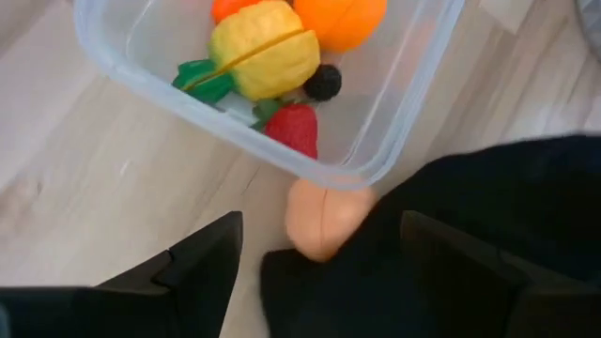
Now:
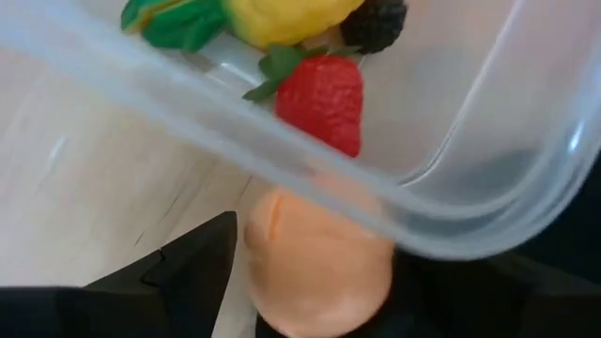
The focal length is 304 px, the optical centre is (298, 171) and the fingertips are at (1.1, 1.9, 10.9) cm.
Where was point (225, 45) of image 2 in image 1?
[233, 99]
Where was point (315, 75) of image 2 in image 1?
[288, 116]
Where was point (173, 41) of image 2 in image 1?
[207, 97]
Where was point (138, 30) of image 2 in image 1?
[187, 91]
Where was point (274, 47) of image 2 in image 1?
[262, 100]
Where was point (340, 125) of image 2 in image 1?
[305, 142]
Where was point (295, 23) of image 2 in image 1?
[274, 87]
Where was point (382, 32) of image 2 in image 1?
[327, 89]
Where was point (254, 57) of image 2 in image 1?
[249, 106]
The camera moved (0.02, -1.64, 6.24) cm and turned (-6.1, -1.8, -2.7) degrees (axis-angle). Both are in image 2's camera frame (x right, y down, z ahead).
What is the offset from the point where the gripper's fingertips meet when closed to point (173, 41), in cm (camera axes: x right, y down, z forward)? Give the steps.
Match in image 1: (207, 97)
Lens distortion: small
With the camera's turn undone = (207, 97) rotated by (6.1, 1.8, 2.7) degrees = (219, 58)
Shift in x = 219 - 173 = 46 px
Pixels from centre = 219 - 298 = -79 px
Depth = (focal length * move right - pixels from centre * move ahead) / shift = (304 * 0.02 - (-79) * 6.24) / 46 = (6.08 - (-492.96)) / 46 = 499.04 / 46 = 10.8 cm
Right of the camera = (x - centre x) * depth / focal length = (173 - 298) * 10.8 / 304 = -4.4 cm
Down from the camera = (y - centre y) * depth / focal length = (41 - 171) * 10.8 / 304 = -4.6 cm
Offset = (right, down, depth) - fingertips = (-4.4, -4.6, 10.8) - (1.1, 1.9, 10.9) = (-5.5, -6.5, -0.1) cm
Between the fingers? no
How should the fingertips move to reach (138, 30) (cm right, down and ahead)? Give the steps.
Match in image 1: (187, 91)
Lens distortion: small
With the camera's turn undone = (187, 91) rotated by (6.1, 1.8, 2.7) degrees = (199, 51)
Shift in x = 199 - 138 = 61 px
Pixels from centre = 199 - 298 = -99 px
Depth = (focal length * move right - pixels from centre * move ahead) / shift = (304 * 0.02 - (-99) * 6.24) / 61 = (6.08 - (-617.76)) / 61 = 623.84 / 61 = 10.2 cm
Right of the camera = (x - centre x) * depth / focal length = (138 - 298) * 10.2 / 304 = -5.4 cm
Down from the camera = (y - centre y) * depth / focal length = (30 - 171) * 10.2 / 304 = -4.7 cm
Offset = (right, down, depth) - fingertips = (-5.4, -4.7, 10.2) - (1.1, 1.9, 10.9) = (-6.5, -6.6, -0.7) cm
Between the fingers? no
